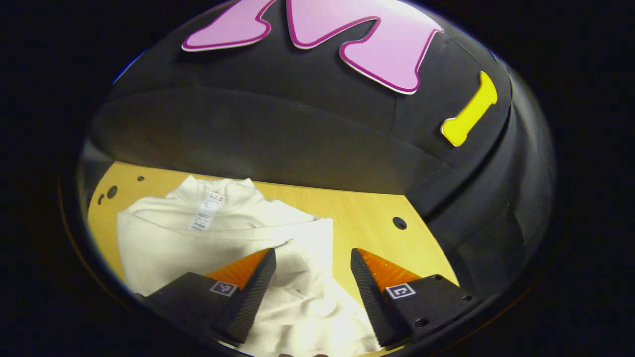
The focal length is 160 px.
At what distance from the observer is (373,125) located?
9.37 inches

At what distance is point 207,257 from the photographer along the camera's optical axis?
18.6 cm

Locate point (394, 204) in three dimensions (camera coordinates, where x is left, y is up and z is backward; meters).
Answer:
(-0.266, -0.082, -0.500)

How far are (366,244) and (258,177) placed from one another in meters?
0.305

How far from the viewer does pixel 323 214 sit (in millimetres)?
369

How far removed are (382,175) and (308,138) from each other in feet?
0.770

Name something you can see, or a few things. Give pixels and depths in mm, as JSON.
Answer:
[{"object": "garment", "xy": [208, 243], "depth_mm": 204}]

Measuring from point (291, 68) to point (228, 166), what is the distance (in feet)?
0.809

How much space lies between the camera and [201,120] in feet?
0.590

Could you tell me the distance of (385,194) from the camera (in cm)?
52.1

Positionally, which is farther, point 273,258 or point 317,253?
point 317,253

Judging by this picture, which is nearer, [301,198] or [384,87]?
[384,87]

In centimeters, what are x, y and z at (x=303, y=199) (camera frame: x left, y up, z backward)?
(3.3, -4.6, -38.8)

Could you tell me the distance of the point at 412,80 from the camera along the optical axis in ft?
0.502

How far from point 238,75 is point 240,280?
0.239m

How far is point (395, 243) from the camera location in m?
0.359

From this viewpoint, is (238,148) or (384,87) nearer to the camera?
(384,87)

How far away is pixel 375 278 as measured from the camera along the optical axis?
0.084m
